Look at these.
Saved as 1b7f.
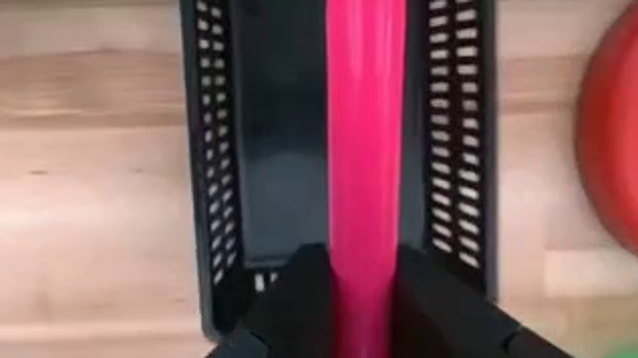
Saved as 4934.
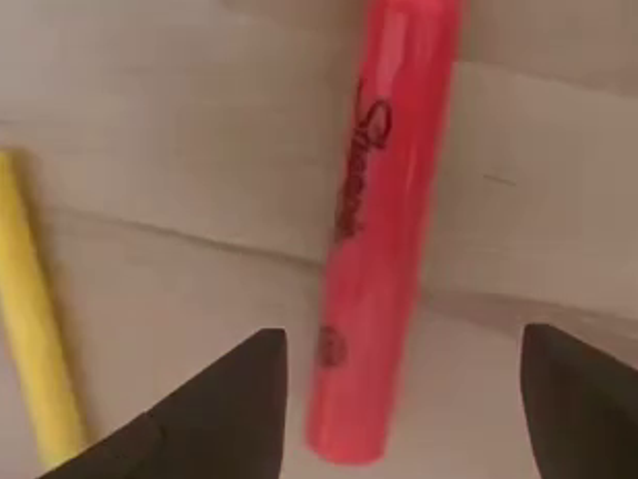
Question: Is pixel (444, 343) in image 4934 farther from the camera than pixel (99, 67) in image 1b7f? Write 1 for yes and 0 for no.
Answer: 0

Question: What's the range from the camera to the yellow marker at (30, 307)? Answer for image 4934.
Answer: 14.4 cm

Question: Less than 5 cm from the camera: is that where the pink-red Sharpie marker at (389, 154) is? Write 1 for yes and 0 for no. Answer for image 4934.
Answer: 0

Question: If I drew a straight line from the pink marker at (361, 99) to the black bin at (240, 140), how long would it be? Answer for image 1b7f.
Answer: 20.7 cm

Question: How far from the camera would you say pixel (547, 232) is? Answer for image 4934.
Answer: 13.4 cm

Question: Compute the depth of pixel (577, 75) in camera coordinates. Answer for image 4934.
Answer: 12.4 cm

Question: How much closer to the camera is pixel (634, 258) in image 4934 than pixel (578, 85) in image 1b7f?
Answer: 16.5 cm

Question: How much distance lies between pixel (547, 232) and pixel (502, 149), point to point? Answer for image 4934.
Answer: 2.0 cm

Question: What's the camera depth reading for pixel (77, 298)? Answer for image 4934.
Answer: 15.0 cm

